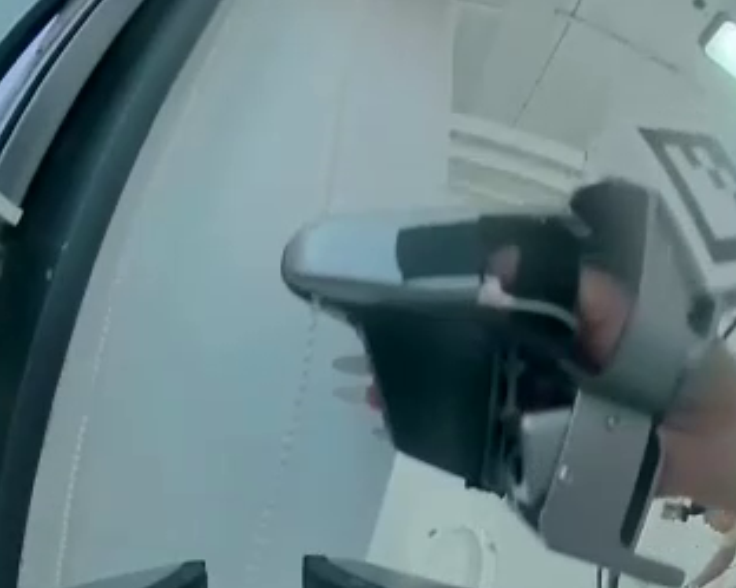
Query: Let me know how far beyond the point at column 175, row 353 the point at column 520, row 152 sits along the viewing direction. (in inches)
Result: 66.1 inches
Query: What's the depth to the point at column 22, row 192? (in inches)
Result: 6.4 inches
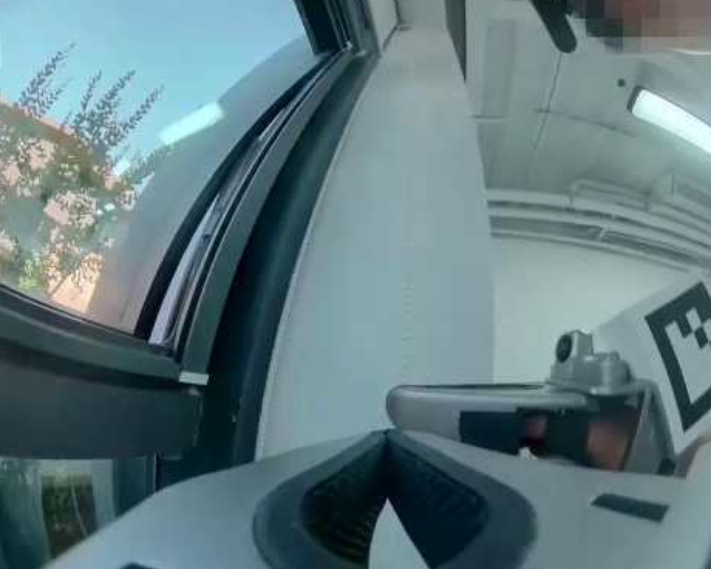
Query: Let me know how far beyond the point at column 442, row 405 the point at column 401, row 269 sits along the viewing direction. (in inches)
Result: 5.7 inches
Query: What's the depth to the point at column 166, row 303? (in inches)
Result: 10.0 inches
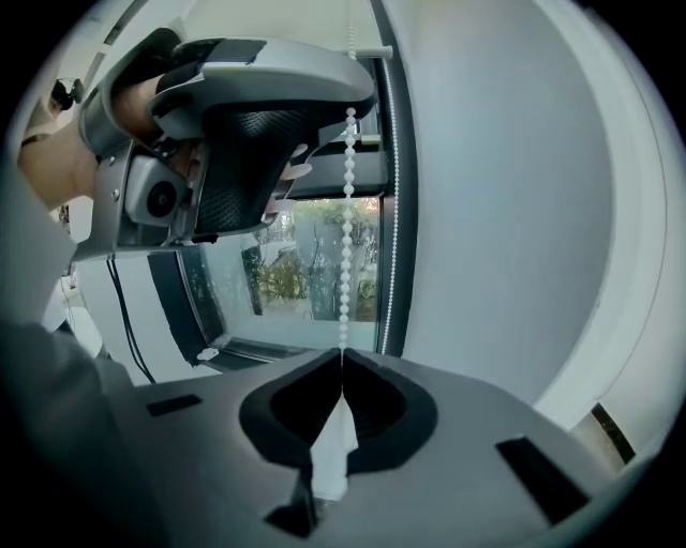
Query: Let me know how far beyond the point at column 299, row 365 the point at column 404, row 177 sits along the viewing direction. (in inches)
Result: 5.1 inches
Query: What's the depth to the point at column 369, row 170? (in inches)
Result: 10.1 inches
